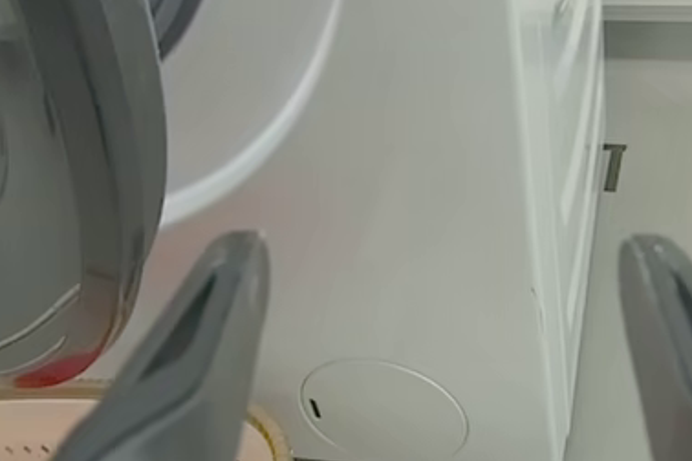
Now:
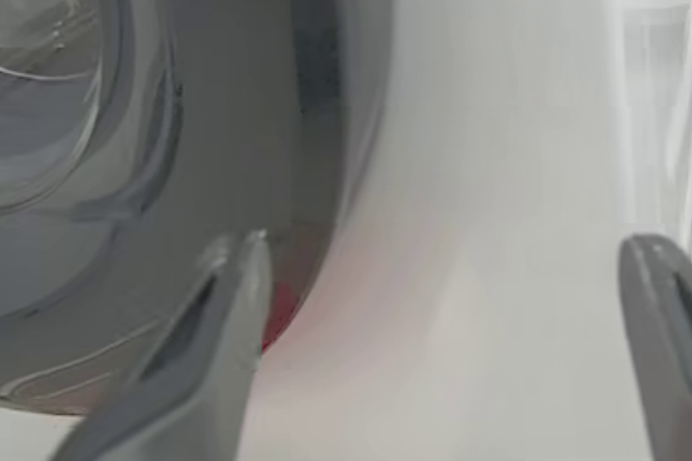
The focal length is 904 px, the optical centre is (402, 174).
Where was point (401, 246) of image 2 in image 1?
[349, 126]
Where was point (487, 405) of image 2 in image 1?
[414, 270]
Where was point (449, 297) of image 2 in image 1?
[385, 170]
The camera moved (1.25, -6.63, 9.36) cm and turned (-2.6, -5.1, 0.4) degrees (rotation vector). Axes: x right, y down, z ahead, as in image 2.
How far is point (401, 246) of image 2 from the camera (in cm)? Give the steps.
Match in image 1: (349, 126)
Lens distortion: small
Corrected for the turn = (349, 126) rotated by (2.6, 5.1, -0.4) degrees = (429, 85)
Shift in y = 85 − 246 = -161 px
Pixels from centre = 85 − 174 = -89 px
Depth = (focal length × move down − pixels from centre × move ahead) / shift = (904 × (-6.63) − (-89) × 9.36) / (-161) = (-5993.52 − (-833.04)) / (-161) = -5160.48 / (-161) = 32.1 cm
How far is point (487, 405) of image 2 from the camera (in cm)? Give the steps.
Match in image 1: (414, 270)
Lens distortion: small
Corrected for the turn = (414, 270) rotated by (2.6, 5.1, -0.4) degrees = (495, 229)
Shift in y = 229 − 405 = -176 px
Pixels from centre = 229 − 174 = 55 px
Depth = (focal length × move down − pixels from centre × move ahead) / shift = (904 × (-6.63) − 55 × 9.36) / (-176) = (-5993.52 − 514.8) / (-176) = -6508.32 / (-176) = 37.0 cm
